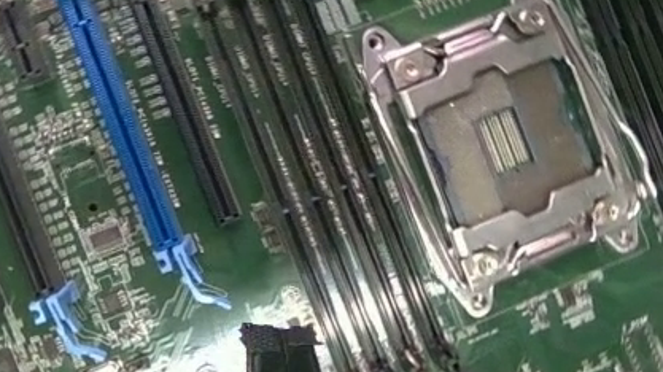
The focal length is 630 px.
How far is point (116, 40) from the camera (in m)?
0.20
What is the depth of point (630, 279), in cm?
21.4
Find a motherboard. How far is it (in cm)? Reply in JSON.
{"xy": [279, 59], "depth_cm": 20.7}
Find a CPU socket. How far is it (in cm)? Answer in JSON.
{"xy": [512, 147], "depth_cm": 21.0}
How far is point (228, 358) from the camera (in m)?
0.20
